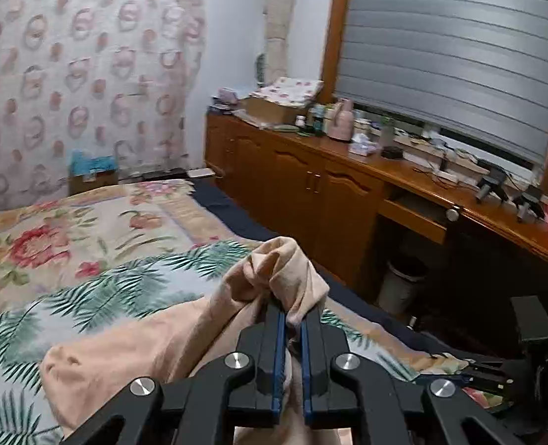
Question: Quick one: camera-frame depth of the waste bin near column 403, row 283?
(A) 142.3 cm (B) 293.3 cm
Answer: A

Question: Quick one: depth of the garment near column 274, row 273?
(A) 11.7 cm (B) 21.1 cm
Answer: A

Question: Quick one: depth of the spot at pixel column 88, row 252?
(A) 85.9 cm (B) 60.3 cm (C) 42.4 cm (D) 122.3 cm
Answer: A

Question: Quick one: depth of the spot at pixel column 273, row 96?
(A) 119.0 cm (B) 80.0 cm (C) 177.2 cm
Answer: C

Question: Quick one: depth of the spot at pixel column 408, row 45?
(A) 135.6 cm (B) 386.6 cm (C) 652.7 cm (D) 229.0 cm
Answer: A

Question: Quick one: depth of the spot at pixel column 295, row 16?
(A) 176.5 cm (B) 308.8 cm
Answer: A

